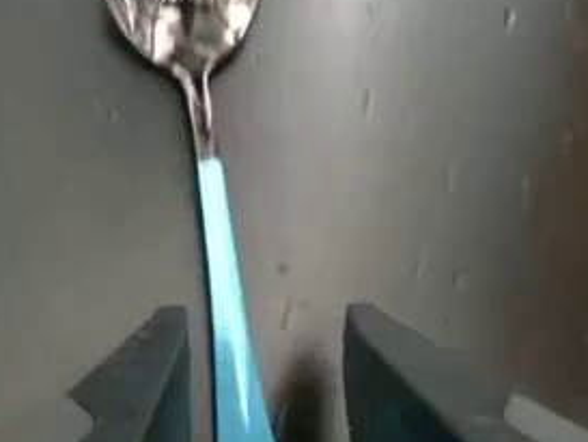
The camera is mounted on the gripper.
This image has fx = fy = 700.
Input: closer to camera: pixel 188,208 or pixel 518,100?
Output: pixel 188,208
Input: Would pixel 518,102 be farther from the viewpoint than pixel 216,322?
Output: yes
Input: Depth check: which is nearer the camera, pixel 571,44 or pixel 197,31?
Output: pixel 197,31
